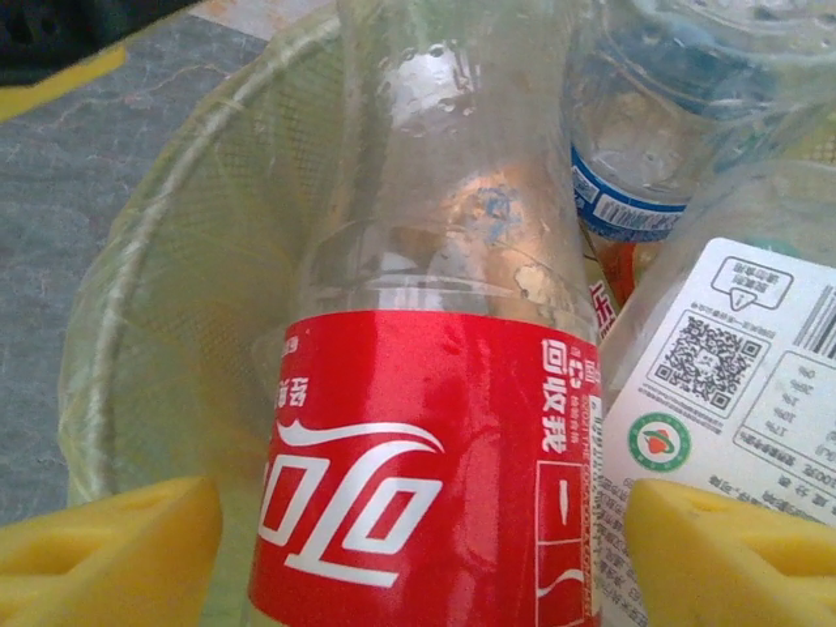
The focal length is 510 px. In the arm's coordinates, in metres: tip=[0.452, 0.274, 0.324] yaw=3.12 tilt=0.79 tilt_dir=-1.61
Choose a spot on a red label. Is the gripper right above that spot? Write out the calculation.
Red label: at (431, 457)
Where the gripper would land: (425, 501)
Offset right in the image ≈ 0.000 m
Offset up in the image ≈ 0.007 m
Image right, in the arm's axes = (cos(yaw), sin(yaw)) = (cos(3.12), sin(3.12)) = (-1.000, 0.022)
Image up, in the arm's axes = (-sin(yaw), cos(yaw)) = (-0.022, -1.000)
Move = offset right * image right + offset up * image up = 0.000 * (-1.000, 0.022) + 0.007 * (-0.022, -1.000) = (0.000, -0.007) m
Target = tip + move = (0.452, 0.274) + (0.000, -0.007) = (0.452, 0.267) m
Distance to move = sqrt(0.000^2 + (-0.007)^2) = 0.007 m
Lined up (within 0.02 m)? 0.007 < 0.02, so yes
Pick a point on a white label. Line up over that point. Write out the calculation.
White label: at (745, 379)
Where the gripper would land: (425, 501)
Offset right in the image ≈ 0.064 m
Offset up in the image ≈ 0.022 m
Image right, in the arm's axes = (cos(yaw), sin(yaw)) = (cos(3.12), sin(3.12)) = (-1.000, 0.022)
Image up, in the arm's axes = (-sin(yaw), cos(yaw)) = (-0.022, -1.000)
Move = offset right * image right + offset up * image up = 0.064 * (-1.000, 0.022) + 0.022 * (-0.022, -1.000) = (-0.064, -0.021) m
Target = tip + move = (0.452, 0.274) + (-0.064, -0.021) = (0.388, 0.253) m
Distance to move = sqrt((-0.064)^2 + (-0.021)^2) = 0.067 m
Lined up to begin with (within 0.02 m)? 0.067 >= 0.02, so no
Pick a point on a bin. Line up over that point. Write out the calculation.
Bin: at (171, 301)
Where the gripper would land: (425, 501)
Offset right in the image ≈ -0.067 m
Offset up in the image ≈ 0.050 m
Image right, in the arm's axes = (cos(yaw), sin(yaw)) = (cos(3.12), sin(3.12)) = (-1.000, 0.022)
Image up, in the arm's axes = (-sin(yaw), cos(yaw)) = (-0.022, -1.000)
Move = offset right * image right + offset up * image up = -0.067 * (-1.000, 0.022) + 0.050 * (-0.022, -1.000) = (0.066, -0.051) m
Target = tip + move = (0.452, 0.274) + (0.066, -0.051) = (0.518, 0.223) m
Distance to move = sqrt(0.066^2 + (-0.051)^2) = 0.083 m
Lined up to begin with (within 0.02 m)? 0.083 >= 0.02, so no
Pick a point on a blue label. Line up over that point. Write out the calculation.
Blue label: at (630, 213)
Where the gripper would land: (425, 501)
Offset right in the image ≈ 0.065 m
Offset up in the image ≈ 0.083 m
Image right, in the arm's axes = (cos(yaw), sin(yaw)) = (cos(3.12), sin(3.12)) = (-1.000, 0.022)
Image up, in the arm's axes = (-sin(yaw), cos(yaw)) = (-0.022, -1.000)
Move = offset right * image right + offset up * image up = 0.065 * (-1.000, 0.022) + 0.083 * (-0.022, -1.000) = (-0.067, -0.082) m
Target = tip + move = (0.452, 0.274) + (-0.067, -0.082) = (0.385, 0.192) m
Distance to move = sqrt((-0.067)^2 + (-0.082)^2) = 0.106 m
Lined up to begin with (within 0.02 m)? 0.106 >= 0.02, so no
